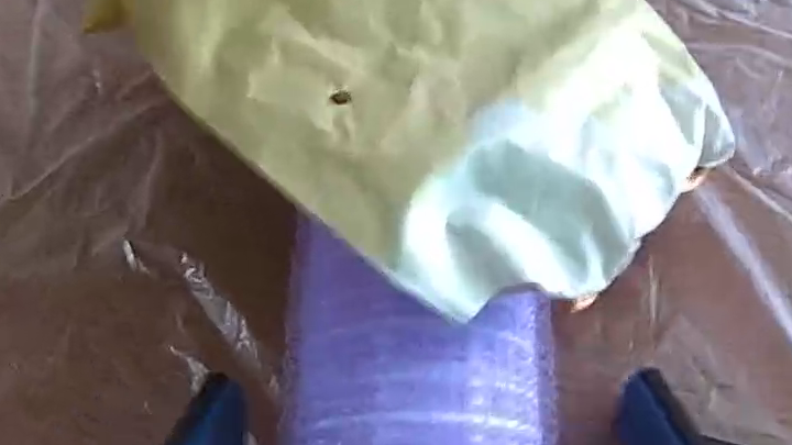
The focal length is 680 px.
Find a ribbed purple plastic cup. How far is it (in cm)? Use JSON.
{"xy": [421, 418], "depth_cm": 9.0}
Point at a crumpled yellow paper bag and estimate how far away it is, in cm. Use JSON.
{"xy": [405, 88], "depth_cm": 9.5}
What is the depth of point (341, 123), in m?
0.09
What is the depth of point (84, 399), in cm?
13.5
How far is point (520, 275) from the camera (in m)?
0.08
